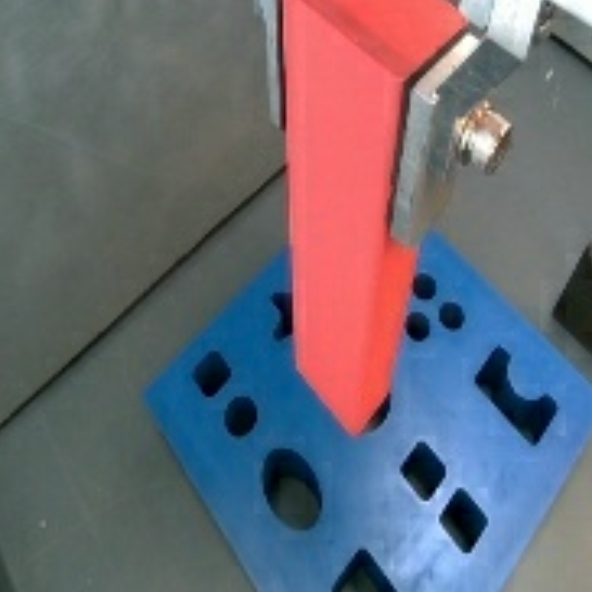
(1) Depth to the blue board at (356, 531), please. Give it in cm. Use a full sentence.
Solution: The blue board at (356, 531) is at a depth of 31.6 centimetres.
(2) please estimate depth for the long red rectangular block at (339, 265)
Give it in cm. Use a full sentence.
Solution: Seen from the camera, the long red rectangular block at (339, 265) lies at a depth of 16.6 centimetres.
(3) The spot at (522, 193): less than 100 centimetres from camera?
Solution: yes
(4) Estimate how far from the lens the spot at (330, 287) is. Give it in cm. Use a full sentence.
Solution: The camera depth at the spot at (330, 287) is 17.8 centimetres.
(5) dist the blue board at (356, 531) to the long red rectangular block at (339, 265), in cm? Use a full sentence.
Solution: Measured point to point, the blue board at (356, 531) and the long red rectangular block at (339, 265) are 19.1 centimetres apart.
(6) please estimate depth for the spot at (531, 144)
Give it in cm. Use a full sentence.
Solution: The camera depth at the spot at (531, 144) is 49.3 centimetres.
(7) How far from the camera would you say the spot at (300, 115) is, in cm? Use a full sentence.
Solution: The distance from the camera to the spot at (300, 115) is 14.2 centimetres.
